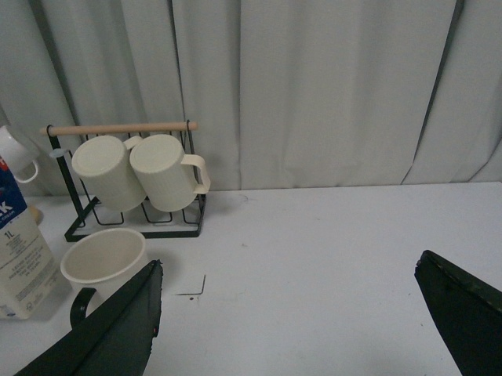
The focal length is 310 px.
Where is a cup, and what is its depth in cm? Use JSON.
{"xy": [103, 258], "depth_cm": 40.4}
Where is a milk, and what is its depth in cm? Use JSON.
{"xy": [20, 251], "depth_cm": 33.5}
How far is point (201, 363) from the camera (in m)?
0.34
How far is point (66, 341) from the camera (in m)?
0.07
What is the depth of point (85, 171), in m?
0.42
